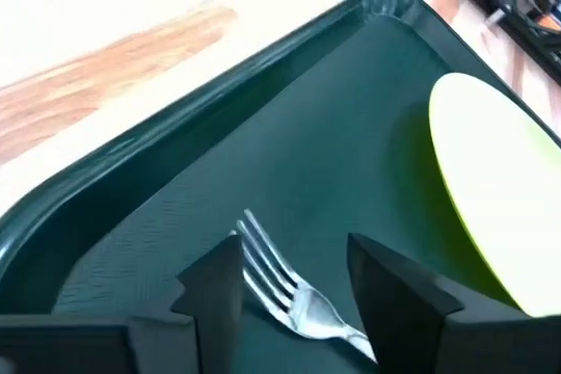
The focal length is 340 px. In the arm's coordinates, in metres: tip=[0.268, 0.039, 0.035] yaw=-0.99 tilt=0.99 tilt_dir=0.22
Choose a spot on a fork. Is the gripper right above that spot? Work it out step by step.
Fork: at (296, 304)
Spot straight below the gripper: (242, 280)
Gap right in the image ≈ 0.025 m
Gap up in the image ≈ -0.007 m
Image right, in the arm's axes = (cos(yaw), sin(yaw)) = (cos(-0.99), sin(-0.99)) = (0.549, -0.836)
Image up, in the arm's axes = (-sin(yaw), cos(yaw)) = (0.836, 0.549)
Move = gap right × image right + gap up × image up = 0.025 × (0.549, -0.836) + (-0.007) × (0.836, 0.549) = (0.008, -0.025) m
Target = tip + move = (0.268, 0.039) + (0.008, -0.025) = (0.276, 0.014) m
Length of the move = √(0.008² + (-0.025)²) = 0.026 m
Lined up (within 0.02 m)? 0.026 ≥ 0.02, so no
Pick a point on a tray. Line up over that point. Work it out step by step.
Tray: at (294, 141)
Spot straight below the gripper: (242, 280)
Gap right in the image ≈ 0.028 m
Gap up in the image ≈ 0.083 m
Image right, in the arm's axes = (cos(yaw), sin(yaw)) = (cos(-0.99), sin(-0.99)) = (0.549, -0.836)
Image up, in the arm's axes = (-sin(yaw), cos(yaw)) = (0.836, 0.549)
Move = gap right × image right + gap up × image up = 0.028 × (0.549, -0.836) + 0.083 × (0.836, 0.549) = (0.085, 0.022) m
Target = tip + move = (0.268, 0.039) + (0.085, 0.022) = (0.353, 0.061) m
Length of the move = √(0.085² + 0.022²) = 0.088 m
Lined up already (within 0.02 m)? 0.088 ≥ 0.02, so no
